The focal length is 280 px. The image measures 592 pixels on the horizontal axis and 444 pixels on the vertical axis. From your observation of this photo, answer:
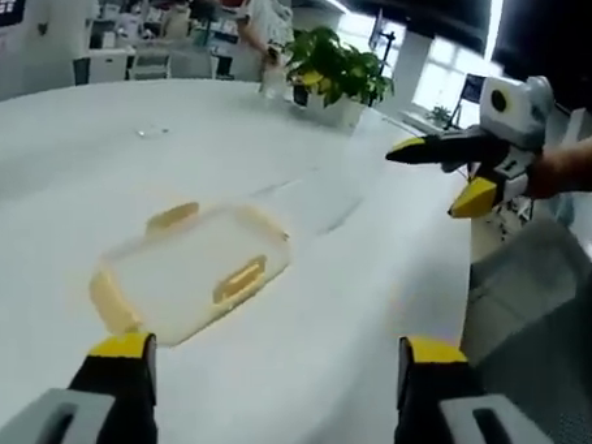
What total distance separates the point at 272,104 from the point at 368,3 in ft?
18.32

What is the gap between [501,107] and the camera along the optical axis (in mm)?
207

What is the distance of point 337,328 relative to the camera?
0.23 m

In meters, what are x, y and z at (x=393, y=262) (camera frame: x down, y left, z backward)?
(0.053, -0.128, -0.343)

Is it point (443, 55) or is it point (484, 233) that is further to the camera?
point (443, 55)

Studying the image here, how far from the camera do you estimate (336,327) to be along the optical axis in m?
0.23

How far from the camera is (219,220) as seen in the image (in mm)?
305

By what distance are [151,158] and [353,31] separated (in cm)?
626.1

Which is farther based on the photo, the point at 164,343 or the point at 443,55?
the point at 443,55

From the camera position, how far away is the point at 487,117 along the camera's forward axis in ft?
0.77

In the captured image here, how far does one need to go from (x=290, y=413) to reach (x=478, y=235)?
332.5cm

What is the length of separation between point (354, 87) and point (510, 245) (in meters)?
0.66

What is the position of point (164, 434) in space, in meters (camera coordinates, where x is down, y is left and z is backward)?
(0.135, 0.079, -0.119)

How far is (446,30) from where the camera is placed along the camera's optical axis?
395.7 centimetres

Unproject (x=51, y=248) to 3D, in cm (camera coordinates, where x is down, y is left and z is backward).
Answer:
(2.9, 23.8, -18.9)

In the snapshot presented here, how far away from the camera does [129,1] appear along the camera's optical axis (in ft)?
9.99

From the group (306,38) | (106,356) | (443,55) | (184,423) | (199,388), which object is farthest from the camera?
(443,55)

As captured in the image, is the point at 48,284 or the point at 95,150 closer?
the point at 48,284

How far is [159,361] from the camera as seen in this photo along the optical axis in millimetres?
159

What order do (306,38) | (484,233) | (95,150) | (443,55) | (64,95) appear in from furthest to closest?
(443,55), (484,233), (306,38), (64,95), (95,150)

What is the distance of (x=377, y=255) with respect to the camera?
0.34 m

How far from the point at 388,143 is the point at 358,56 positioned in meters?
0.33

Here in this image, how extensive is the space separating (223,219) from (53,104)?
0.66 metres
